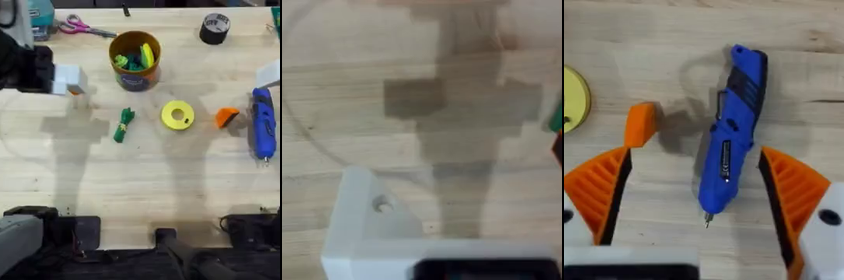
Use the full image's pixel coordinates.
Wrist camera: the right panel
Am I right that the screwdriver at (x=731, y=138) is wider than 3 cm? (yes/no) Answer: yes
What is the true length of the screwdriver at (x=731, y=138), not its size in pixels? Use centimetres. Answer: 20.0 cm
